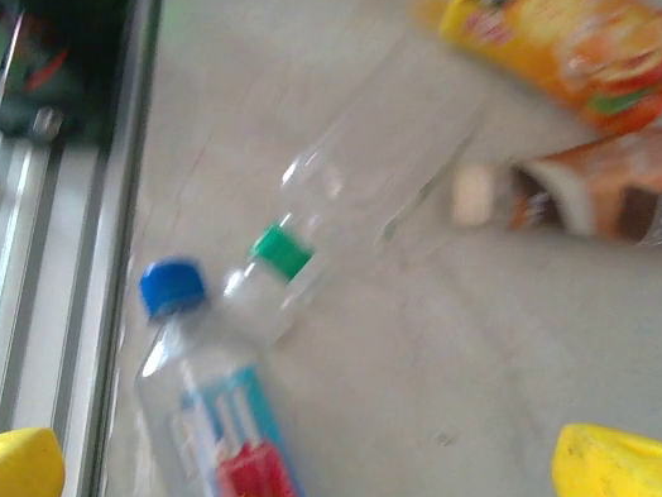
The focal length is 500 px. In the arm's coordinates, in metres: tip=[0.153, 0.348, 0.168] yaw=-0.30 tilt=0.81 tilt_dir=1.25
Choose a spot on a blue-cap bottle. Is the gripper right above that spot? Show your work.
Blue-cap bottle: pixel (235, 468)
Spot straight below the gripper: (302, 450)
Error right in the image ≈ -0.025 m
Error up in the image ≈ -0.006 m
Image right, in the arm's axes = (cos(yaw), sin(yaw)) = (cos(-0.30), sin(-0.30)) = (0.955, -0.296)
Image up, in the arm's axes = (-sin(yaw), cos(yaw)) = (0.296, 0.955)
Move = error right × image right + error up × image up = -0.025 × (0.955, -0.296) + (-0.006) × (0.296, 0.955) = (-0.026, 0.002) m
Target = tip + move = (0.153, 0.348) + (-0.026, 0.002) = (0.127, 0.350) m
Distance to move = √((-0.026)² + 0.002²) = 0.026 m
Lined up (within 0.02 m)? 0.026 ≥ 0.02, so no
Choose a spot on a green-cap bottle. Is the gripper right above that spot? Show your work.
Green-cap bottle: pixel (368, 190)
Spot straight below the gripper: (302, 450)
Error right in the image ≈ 0.038 m
Error up in the image ≈ 0.136 m
Image right, in the arm's axes = (cos(yaw), sin(yaw)) = (cos(-0.30), sin(-0.30)) = (0.955, -0.296)
Image up, in the arm's axes = (-sin(yaw), cos(yaw)) = (0.296, 0.955)
Move = error right × image right + error up × image up = 0.038 × (0.955, -0.296) + 0.136 × (0.296, 0.955) = (0.077, 0.119) m
Target = tip + move = (0.153, 0.348) + (0.077, 0.119) = (0.230, 0.467) m
Distance to move = √(0.077² + 0.119²) = 0.142 m
Lined up (within 0.02 m)? 0.142 ≥ 0.02, so no
